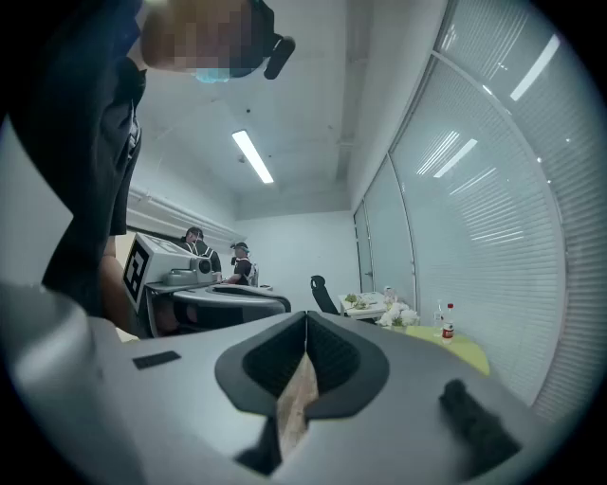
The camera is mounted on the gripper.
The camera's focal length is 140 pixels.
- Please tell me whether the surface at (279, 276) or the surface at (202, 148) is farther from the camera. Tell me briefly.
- The surface at (279, 276), by depth.
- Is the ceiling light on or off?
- On
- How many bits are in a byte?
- Eight
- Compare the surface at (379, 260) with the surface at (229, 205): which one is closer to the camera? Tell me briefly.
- The surface at (379, 260).
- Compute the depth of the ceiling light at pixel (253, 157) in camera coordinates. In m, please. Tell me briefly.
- Around 2.25 m.
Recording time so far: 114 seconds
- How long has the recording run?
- It has run for 114 seconds.
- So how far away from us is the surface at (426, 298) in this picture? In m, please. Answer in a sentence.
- I'd estimate 0.92 m.
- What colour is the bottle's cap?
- Red
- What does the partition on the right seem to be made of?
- It seems to be made of glass panels in metal frames.
